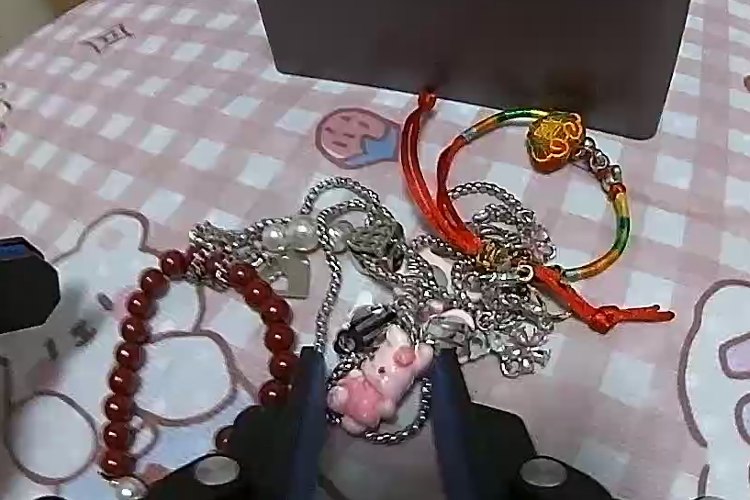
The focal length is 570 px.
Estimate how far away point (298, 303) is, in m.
0.144
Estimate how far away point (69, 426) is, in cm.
12.7
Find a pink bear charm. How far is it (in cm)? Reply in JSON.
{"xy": [368, 395], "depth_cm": 12.1}
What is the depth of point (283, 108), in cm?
19.3
